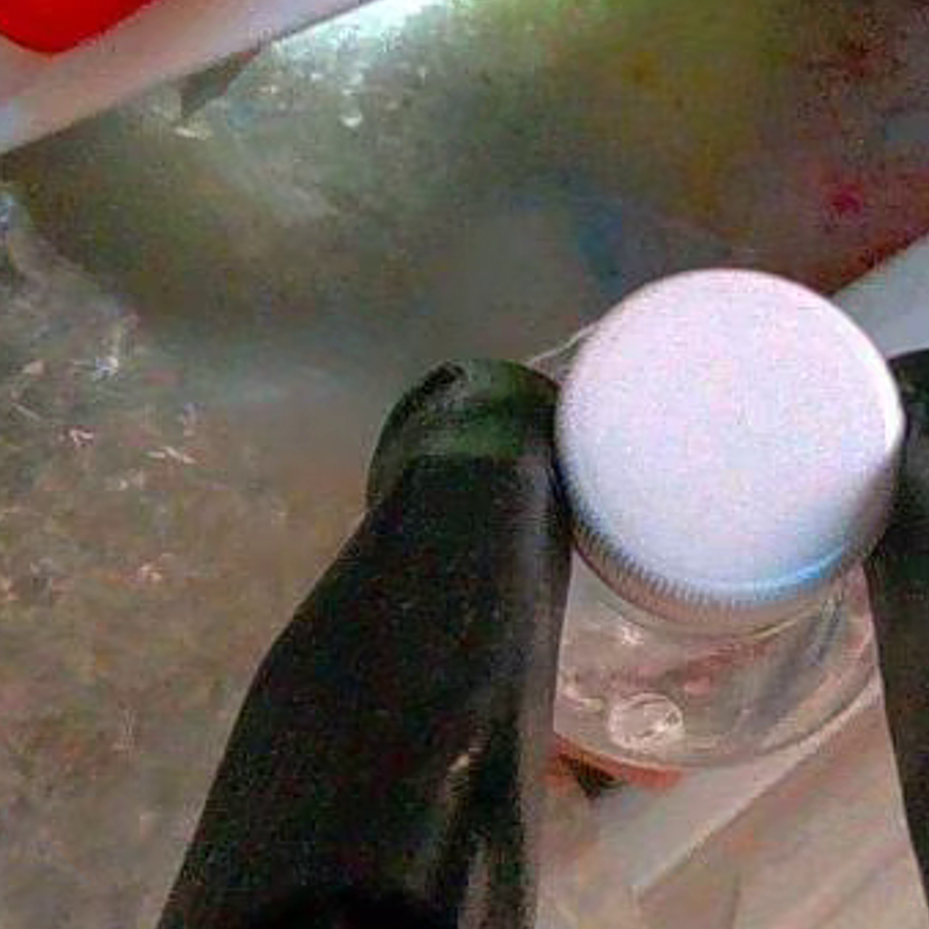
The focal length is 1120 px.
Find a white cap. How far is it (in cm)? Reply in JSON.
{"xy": [727, 415], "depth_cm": 8.9}
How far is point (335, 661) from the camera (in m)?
0.063
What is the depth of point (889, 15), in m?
0.354
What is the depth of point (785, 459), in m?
0.087
